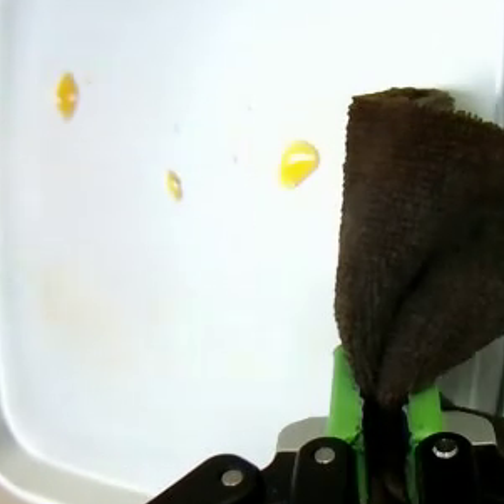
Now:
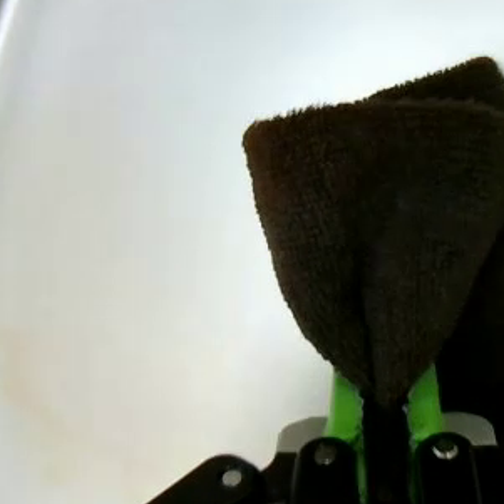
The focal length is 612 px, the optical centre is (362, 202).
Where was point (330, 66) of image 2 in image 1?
[193, 2]
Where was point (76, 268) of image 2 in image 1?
[74, 193]
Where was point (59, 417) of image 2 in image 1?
[87, 313]
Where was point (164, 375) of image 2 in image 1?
[148, 239]
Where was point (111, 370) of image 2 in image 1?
[113, 254]
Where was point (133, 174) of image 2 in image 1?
[96, 114]
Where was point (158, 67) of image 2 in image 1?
[95, 43]
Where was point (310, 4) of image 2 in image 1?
out of view
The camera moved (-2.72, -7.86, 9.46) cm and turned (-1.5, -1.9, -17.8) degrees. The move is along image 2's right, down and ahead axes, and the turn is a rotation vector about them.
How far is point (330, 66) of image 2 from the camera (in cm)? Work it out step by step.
Match in image 1: (193, 2)
Lens distortion: too large to triangulate
Depth: about 16.8 cm
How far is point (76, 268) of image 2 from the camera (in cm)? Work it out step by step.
Match in image 1: (74, 193)
Lens distortion: too large to triangulate
Depth: about 19.7 cm
